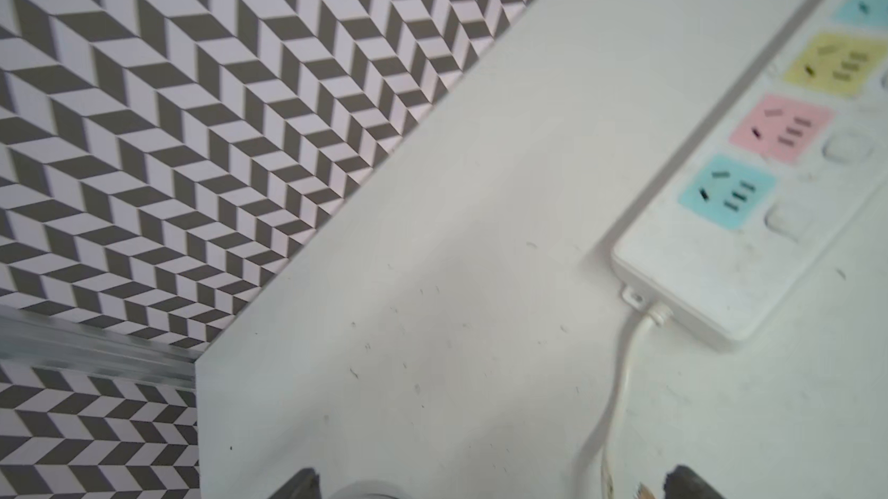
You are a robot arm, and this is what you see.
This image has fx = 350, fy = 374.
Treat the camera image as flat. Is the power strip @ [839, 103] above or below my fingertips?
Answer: above
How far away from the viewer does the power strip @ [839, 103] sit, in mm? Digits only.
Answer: 190
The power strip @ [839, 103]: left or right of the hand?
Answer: right
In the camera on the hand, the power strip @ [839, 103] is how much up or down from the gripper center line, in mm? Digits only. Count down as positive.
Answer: -80
